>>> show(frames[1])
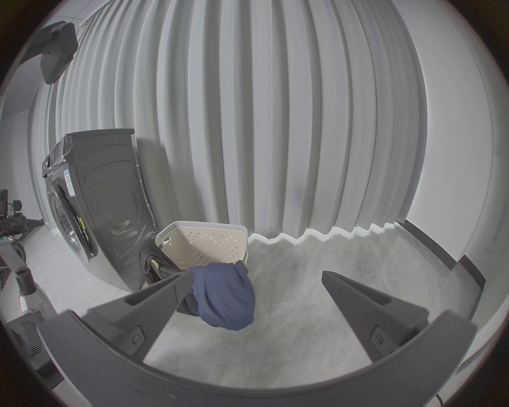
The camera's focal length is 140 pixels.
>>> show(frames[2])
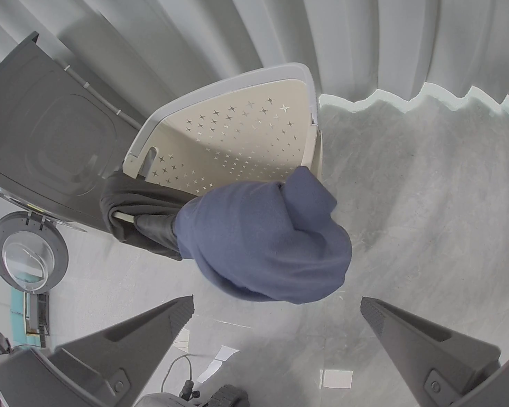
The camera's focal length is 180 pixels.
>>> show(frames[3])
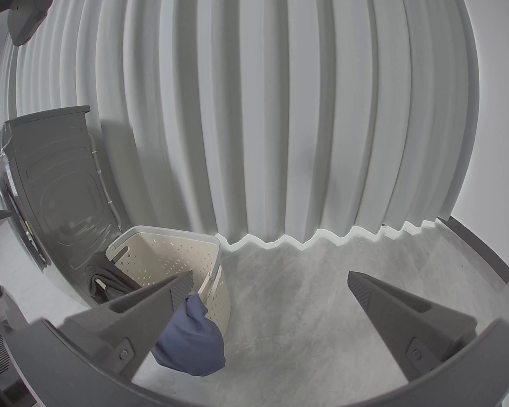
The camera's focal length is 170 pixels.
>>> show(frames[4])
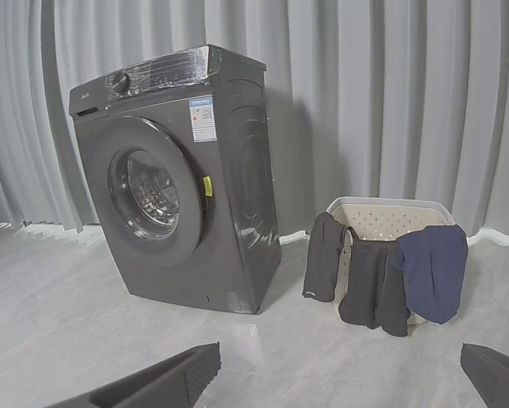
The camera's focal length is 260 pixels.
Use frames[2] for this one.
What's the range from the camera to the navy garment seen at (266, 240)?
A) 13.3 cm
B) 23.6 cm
A

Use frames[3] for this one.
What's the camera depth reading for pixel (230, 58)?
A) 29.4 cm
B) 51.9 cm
B

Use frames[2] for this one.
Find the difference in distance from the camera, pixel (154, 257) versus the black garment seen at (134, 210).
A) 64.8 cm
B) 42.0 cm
B

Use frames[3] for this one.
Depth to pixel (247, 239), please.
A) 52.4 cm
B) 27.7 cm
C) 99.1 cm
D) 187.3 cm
C

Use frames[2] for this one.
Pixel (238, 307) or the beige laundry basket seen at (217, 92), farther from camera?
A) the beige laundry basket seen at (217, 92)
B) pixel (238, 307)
B

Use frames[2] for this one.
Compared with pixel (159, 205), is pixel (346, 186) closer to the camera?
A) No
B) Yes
A

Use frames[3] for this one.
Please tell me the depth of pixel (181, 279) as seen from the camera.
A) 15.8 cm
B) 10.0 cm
B

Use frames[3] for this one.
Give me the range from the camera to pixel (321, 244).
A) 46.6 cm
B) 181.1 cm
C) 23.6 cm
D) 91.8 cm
D

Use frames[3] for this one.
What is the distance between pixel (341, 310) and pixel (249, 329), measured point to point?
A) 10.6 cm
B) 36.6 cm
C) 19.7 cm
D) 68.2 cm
B

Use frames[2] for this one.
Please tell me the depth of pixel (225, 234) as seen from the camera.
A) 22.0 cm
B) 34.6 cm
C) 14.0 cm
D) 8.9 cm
C

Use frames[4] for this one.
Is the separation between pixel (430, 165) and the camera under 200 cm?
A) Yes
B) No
A

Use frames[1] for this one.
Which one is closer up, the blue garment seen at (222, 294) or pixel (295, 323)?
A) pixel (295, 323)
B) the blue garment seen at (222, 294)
B

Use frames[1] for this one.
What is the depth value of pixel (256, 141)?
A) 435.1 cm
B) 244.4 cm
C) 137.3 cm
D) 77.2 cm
D

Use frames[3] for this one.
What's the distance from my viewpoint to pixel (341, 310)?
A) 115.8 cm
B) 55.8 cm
B

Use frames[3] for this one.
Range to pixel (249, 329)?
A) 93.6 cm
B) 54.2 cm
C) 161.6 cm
B

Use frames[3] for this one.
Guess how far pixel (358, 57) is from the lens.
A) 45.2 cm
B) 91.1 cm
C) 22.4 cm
A

